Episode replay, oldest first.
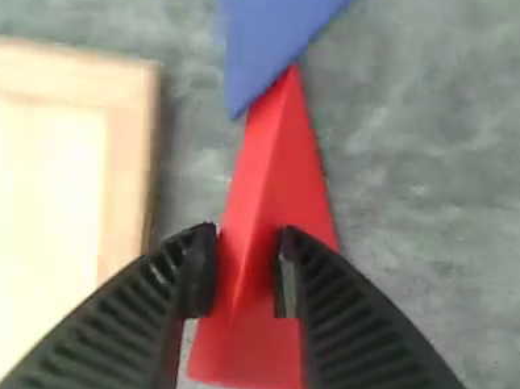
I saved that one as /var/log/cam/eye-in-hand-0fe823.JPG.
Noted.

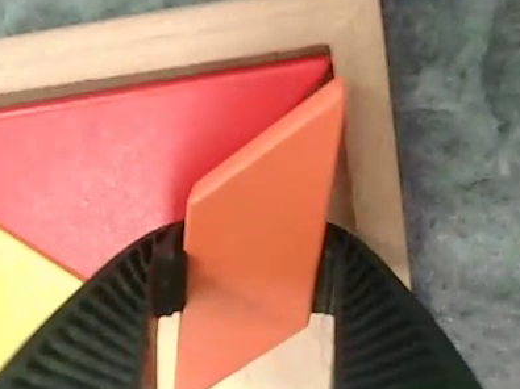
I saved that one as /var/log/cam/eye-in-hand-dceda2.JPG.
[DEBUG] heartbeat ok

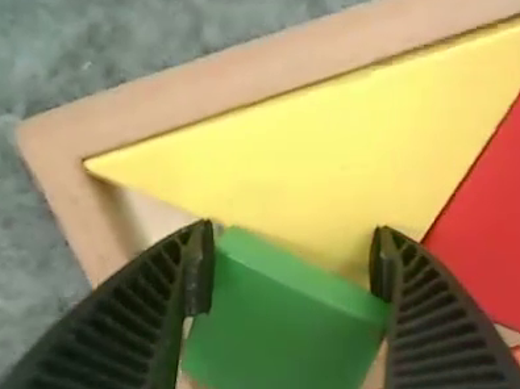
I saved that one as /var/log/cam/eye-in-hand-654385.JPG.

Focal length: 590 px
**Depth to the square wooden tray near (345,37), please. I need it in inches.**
4.4 in.

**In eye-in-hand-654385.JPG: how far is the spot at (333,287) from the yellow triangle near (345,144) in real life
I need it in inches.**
1.1 in.

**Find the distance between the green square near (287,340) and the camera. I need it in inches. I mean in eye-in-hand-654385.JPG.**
4.6 in.

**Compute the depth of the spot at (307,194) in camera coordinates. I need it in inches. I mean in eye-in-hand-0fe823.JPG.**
5.2 in.

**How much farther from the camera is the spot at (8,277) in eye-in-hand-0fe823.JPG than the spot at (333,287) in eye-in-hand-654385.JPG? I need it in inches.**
1.4 in.

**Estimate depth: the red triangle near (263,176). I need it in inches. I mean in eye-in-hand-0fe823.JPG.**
4.7 in.

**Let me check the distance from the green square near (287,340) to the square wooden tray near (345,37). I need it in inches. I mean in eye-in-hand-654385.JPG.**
2.3 in.

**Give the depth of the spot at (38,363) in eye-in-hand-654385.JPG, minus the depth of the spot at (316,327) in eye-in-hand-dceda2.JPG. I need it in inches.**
-1.8 in.

